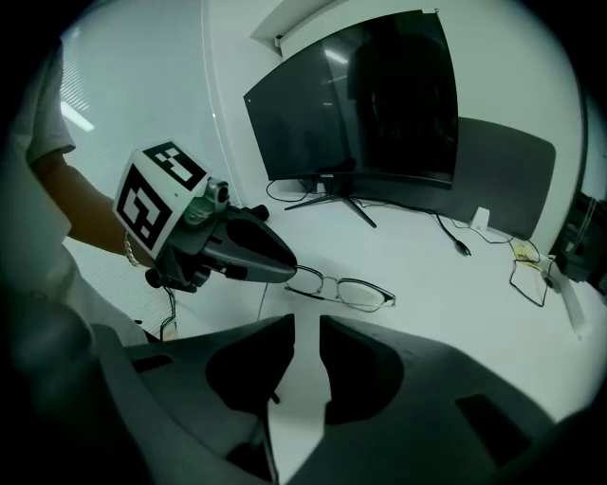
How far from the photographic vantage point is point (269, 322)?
8.3cm

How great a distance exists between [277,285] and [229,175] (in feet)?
2.416

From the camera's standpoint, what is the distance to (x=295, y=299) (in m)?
0.210

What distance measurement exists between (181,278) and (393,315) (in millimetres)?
243

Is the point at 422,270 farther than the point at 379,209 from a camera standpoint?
No

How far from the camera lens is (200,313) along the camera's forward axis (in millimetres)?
218

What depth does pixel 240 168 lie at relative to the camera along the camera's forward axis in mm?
689

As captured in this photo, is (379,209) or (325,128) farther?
(379,209)

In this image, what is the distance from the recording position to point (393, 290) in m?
0.183

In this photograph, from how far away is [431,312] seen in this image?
0.140 meters

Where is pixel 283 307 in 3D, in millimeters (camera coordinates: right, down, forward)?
(-34, 96, 204)

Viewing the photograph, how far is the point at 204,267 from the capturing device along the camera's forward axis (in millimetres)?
148

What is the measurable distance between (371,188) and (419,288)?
0.366 metres

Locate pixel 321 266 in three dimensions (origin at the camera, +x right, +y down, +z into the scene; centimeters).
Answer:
(2.7, 4.2, 25.7)

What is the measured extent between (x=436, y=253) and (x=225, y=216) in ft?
1.152

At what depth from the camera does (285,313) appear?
19.5 centimetres

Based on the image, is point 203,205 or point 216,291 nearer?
point 203,205

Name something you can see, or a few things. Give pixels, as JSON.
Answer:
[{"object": "wire-rimmed glasses", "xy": [345, 291]}]
